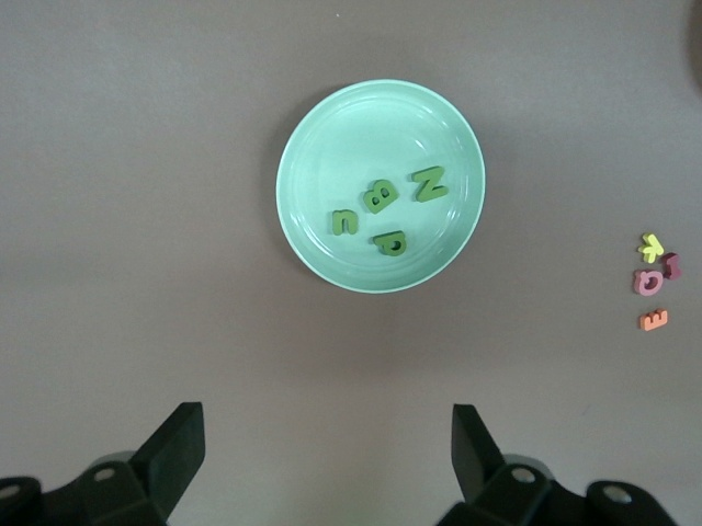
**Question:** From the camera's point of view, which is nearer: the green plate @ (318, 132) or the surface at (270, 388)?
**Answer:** Of the surface at (270, 388) and the green plate @ (318, 132), the one nearer the lens is the green plate @ (318, 132).

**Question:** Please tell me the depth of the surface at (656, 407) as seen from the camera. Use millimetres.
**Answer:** The surface at (656, 407) sits 599 millimetres from the camera.

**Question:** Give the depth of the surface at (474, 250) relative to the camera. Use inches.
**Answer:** The surface at (474, 250) is at a depth of 18 inches.

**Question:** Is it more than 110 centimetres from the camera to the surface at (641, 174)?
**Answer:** Nope.

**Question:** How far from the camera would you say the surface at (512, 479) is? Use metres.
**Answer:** The distance from the camera to the surface at (512, 479) is 0.10 metres.

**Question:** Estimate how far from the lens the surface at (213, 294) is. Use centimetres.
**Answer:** The z-distance from the camera to the surface at (213, 294) is 43 centimetres.

